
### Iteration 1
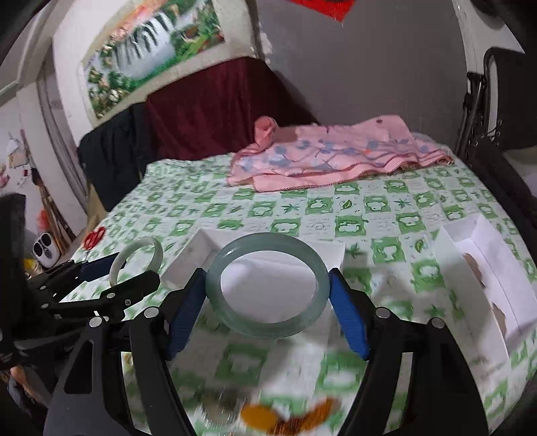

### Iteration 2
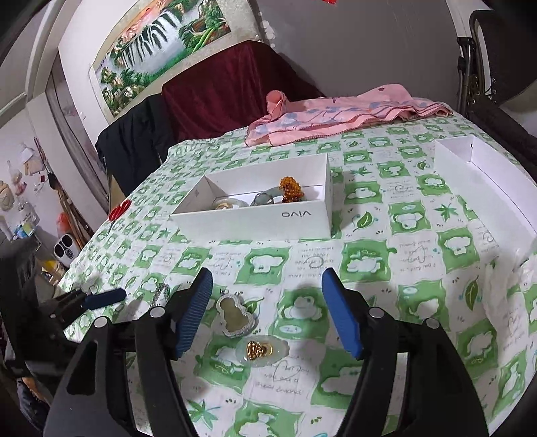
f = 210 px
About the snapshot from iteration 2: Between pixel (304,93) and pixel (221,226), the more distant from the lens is pixel (304,93).
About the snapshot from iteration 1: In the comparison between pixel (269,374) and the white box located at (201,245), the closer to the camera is pixel (269,374).
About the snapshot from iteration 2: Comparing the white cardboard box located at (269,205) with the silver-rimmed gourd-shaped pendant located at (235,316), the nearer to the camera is the silver-rimmed gourd-shaped pendant.
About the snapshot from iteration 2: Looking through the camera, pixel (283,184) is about 23.8 cm away.
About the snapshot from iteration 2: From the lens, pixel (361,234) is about 17.7 cm away.
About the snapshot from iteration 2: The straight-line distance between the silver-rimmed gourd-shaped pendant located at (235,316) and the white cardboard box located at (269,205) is 10.0 cm.
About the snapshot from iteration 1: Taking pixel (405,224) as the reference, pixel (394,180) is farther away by 8.3 cm.
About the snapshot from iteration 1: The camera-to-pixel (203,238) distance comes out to 26.6 cm.
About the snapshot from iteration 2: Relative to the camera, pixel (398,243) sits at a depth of 15.4 cm.
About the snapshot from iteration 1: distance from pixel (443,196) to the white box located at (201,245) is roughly 40.5 cm
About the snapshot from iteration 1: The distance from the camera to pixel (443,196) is 26.1 cm.
